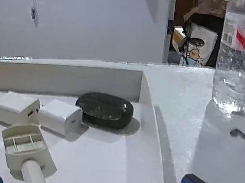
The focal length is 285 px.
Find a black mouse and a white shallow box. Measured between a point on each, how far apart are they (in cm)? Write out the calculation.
Black mouse: pixel (104, 108), depth ≈ 35.8 cm
White shallow box: pixel (155, 132), depth ≈ 27.8 cm
Gap in the image plane ≈ 5.3 cm
Depth gap = 35.8 − 27.8 = 8.0 cm
Distance = √(gap in the image plane² + depth gap²) = √(5.3² + 8.0²) = 9.6 cm
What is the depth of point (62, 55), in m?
1.22
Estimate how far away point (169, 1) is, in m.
1.10
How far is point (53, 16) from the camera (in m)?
1.14
